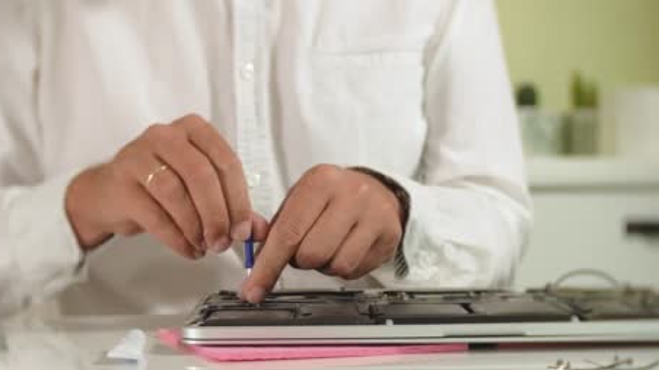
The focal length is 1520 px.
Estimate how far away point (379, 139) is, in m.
1.360
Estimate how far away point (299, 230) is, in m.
1.047
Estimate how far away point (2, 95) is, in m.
1.344
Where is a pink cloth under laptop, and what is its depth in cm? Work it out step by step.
Pixel: (298, 350)
Endpoints: (161, 341), (464, 350)
Span in the image = √((464 − 161)² + (350 − 341)²) = 303 px
Actual span ≈ 18.9 cm
Depth = focal length × actual span ÷ span in the image = 1520 × 18.9 ÷ 303 = 94.8 cm
